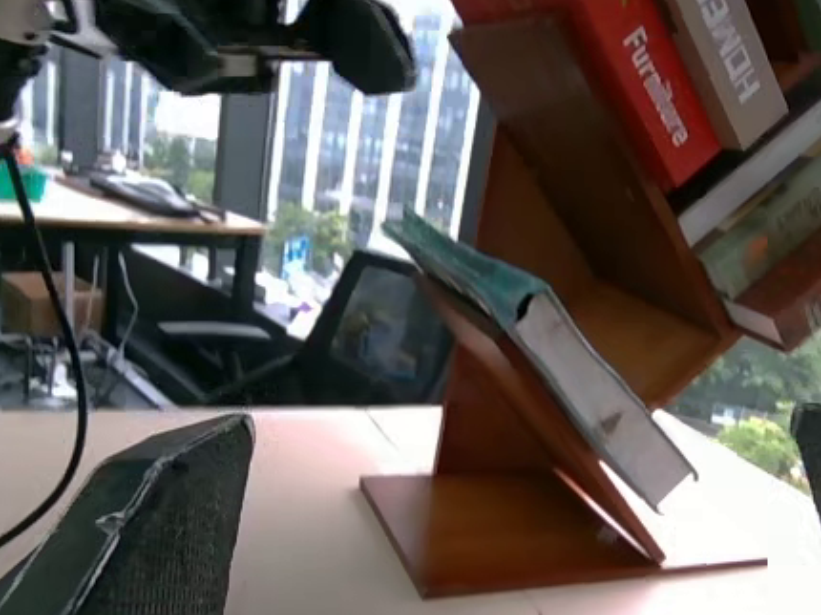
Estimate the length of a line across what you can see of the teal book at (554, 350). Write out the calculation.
True size: about 17.8 cm
Opposite edges: (444, 235), (679, 481)
Size in the image = sqrt((679 - 444)^2 + (481 - 235)^2) = 340 px
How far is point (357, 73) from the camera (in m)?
0.272
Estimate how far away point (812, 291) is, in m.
0.363
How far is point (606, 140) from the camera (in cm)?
37.0
